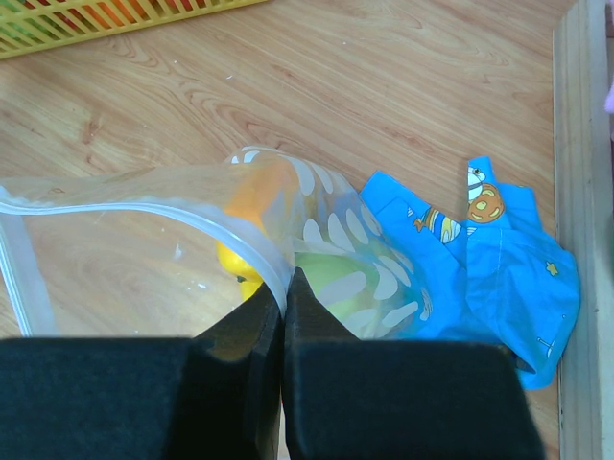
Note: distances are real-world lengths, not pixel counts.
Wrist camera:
Q: distance between the spot at column 542, row 395 and the spot at column 554, row 67?
0.311 m
Give me the depth of the spot at column 554, row 67.
0.363 m
If I drew a straight line from the spot at column 208, row 128 to the spot at column 439, row 318, how long would it be?
0.293 m
Verify: the spot at column 169, row 148 has smaller depth from the camera than the spot at column 555, row 291.
no
Quick check: how far is the spot at column 169, row 148 from the spot at column 555, row 291?
0.378 m
Find which of the spot at column 208, row 128 and the spot at column 439, row 318 lies farther from the camera.
the spot at column 208, row 128
What's the depth of the spot at column 371, row 81 in this frame?
0.380 m
